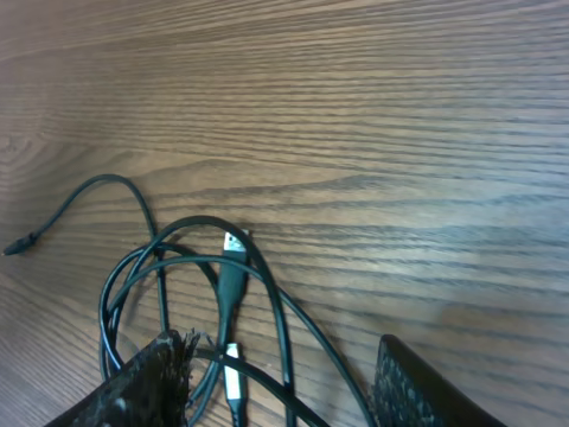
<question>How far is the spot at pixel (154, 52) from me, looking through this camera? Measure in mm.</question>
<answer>Somewhere near 290 millimeters.</answer>
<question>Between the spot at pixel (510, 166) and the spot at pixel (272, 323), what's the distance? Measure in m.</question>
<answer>They're about 0.136 meters apart.</answer>
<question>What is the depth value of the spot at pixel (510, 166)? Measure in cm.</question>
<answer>16.2 centimeters.</answer>
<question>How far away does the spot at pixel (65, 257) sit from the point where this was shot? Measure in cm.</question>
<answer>It's about 30.3 centimeters away.</answer>
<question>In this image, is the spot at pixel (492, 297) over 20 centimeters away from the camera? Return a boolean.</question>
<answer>false</answer>
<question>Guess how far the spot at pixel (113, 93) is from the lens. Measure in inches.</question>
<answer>Around 12.1 inches.</answer>
